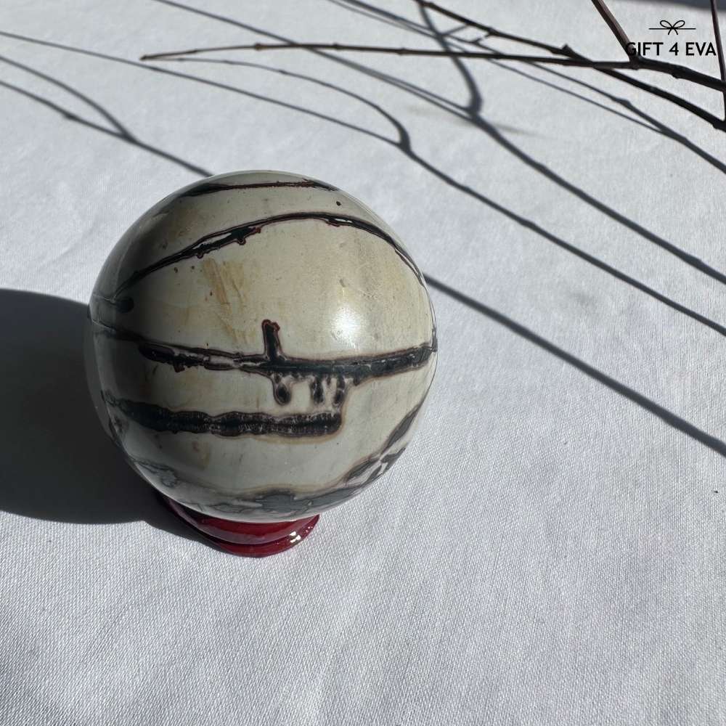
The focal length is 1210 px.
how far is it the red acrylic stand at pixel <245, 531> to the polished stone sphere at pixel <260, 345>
about 2.3 inches
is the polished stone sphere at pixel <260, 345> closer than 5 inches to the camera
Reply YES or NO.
NO
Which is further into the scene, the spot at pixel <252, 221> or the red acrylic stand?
the red acrylic stand
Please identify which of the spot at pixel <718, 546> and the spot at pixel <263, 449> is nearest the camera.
the spot at pixel <263, 449>
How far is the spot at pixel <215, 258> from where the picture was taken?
about 8.0 inches
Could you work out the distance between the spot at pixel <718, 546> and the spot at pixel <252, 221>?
about 4.9 inches
